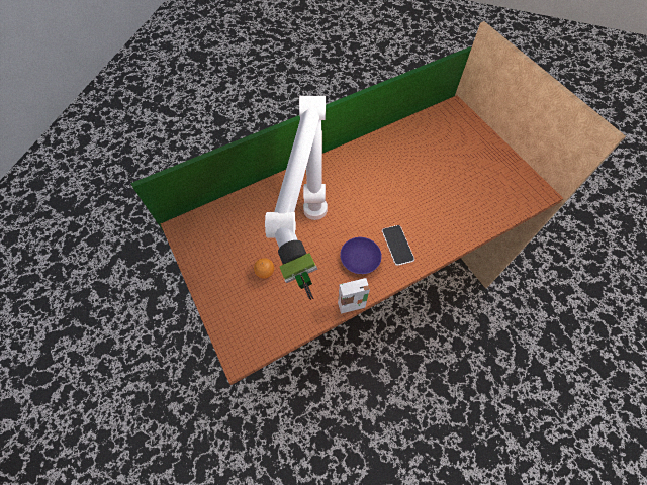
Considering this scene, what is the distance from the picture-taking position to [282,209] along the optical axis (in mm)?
1087

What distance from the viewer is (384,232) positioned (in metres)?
1.515

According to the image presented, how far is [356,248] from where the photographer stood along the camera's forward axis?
1488 millimetres

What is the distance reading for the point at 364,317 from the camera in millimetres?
2299

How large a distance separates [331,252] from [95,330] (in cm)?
158.0

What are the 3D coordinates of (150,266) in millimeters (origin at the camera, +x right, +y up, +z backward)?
(-1047, -143, -2456)

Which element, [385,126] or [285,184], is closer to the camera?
[285,184]

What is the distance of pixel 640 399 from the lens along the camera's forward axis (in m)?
2.087

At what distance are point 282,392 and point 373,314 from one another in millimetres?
649

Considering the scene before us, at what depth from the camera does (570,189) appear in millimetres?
1551

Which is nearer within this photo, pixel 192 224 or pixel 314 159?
pixel 314 159

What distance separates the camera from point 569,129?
56.83 inches

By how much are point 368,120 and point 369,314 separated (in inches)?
43.20

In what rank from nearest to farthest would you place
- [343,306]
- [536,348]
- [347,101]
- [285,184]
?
[285,184] → [343,306] → [347,101] → [536,348]

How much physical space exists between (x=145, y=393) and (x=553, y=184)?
215.3cm

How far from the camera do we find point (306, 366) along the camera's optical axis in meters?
2.170

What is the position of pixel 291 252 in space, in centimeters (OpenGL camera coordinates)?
(-8.0, -2.4, -102.7)
